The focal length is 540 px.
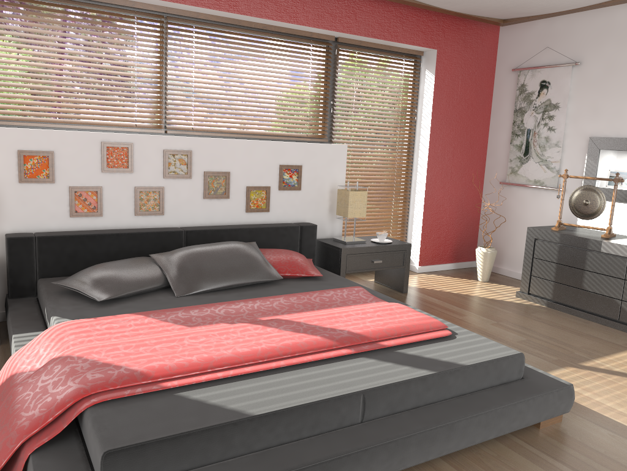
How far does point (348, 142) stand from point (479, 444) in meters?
3.13

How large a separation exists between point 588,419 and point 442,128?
3247 mm

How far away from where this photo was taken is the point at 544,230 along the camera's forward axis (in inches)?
172

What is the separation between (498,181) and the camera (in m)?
5.44

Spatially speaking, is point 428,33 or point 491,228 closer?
point 428,33

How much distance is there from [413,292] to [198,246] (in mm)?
2044

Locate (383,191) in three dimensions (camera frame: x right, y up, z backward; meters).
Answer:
(0.67, 0.42, -5.19)

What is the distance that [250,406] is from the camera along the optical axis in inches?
73.3

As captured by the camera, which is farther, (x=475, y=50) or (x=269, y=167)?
(x=475, y=50)

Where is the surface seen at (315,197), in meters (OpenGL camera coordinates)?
(0.01, 0.31, -4.46)

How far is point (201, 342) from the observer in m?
2.28

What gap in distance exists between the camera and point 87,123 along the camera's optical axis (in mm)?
3735

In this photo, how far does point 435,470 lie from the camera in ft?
6.82

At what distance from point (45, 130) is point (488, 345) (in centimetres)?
287

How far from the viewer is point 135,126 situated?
12.8 ft

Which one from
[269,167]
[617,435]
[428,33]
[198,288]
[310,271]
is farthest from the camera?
[428,33]

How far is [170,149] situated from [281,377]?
222 cm

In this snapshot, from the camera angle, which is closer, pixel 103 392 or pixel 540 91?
pixel 103 392

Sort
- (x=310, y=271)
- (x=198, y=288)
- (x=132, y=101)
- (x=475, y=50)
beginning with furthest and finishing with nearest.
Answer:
(x=475, y=50)
(x=132, y=101)
(x=310, y=271)
(x=198, y=288)

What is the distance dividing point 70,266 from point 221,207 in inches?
44.5

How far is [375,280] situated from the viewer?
16.0ft

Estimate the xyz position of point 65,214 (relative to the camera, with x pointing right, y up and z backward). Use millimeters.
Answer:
(-1601, 133, -3511)

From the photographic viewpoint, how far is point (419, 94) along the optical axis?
17.1 ft
